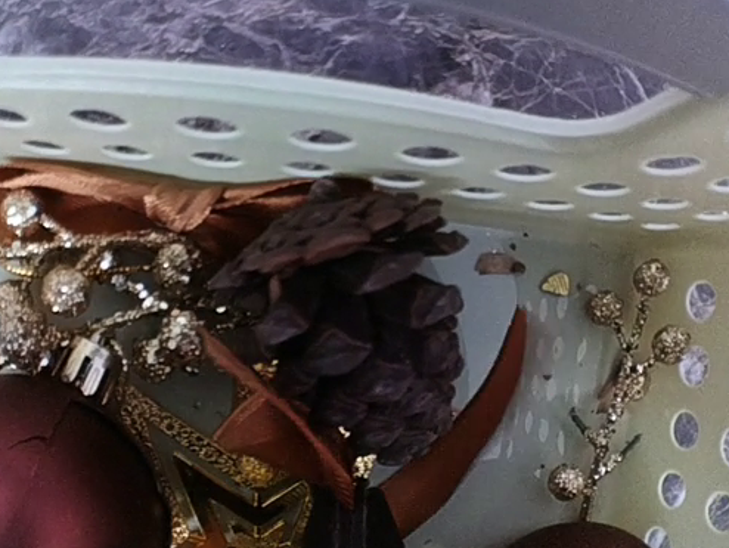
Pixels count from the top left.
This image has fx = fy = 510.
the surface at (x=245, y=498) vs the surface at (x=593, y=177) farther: The surface at (x=245, y=498).
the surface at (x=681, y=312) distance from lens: 101 mm.
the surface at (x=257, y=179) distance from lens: 83 mm.
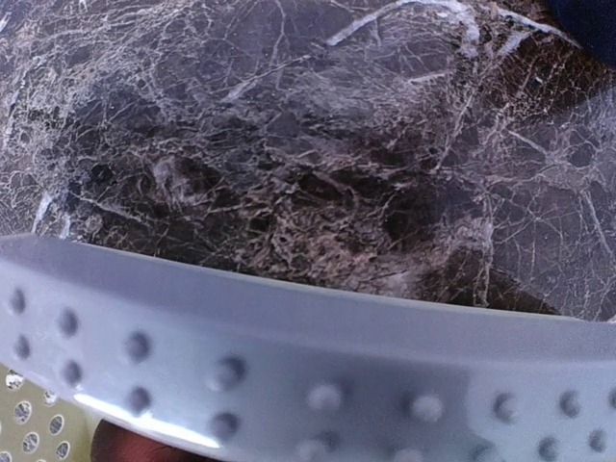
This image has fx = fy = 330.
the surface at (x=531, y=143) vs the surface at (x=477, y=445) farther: The surface at (x=531, y=143).
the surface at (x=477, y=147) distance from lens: 95 mm.
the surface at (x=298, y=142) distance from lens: 100 mm.
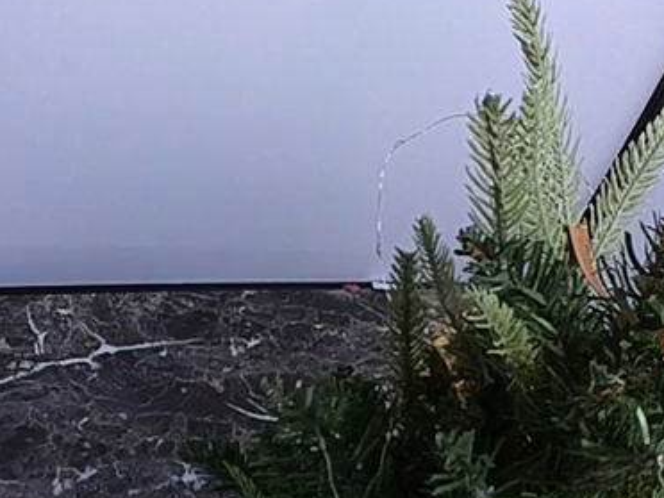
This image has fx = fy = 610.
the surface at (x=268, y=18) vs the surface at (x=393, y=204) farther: The surface at (x=393, y=204).
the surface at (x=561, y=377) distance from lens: 160 mm.
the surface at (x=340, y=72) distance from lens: 649 mm.
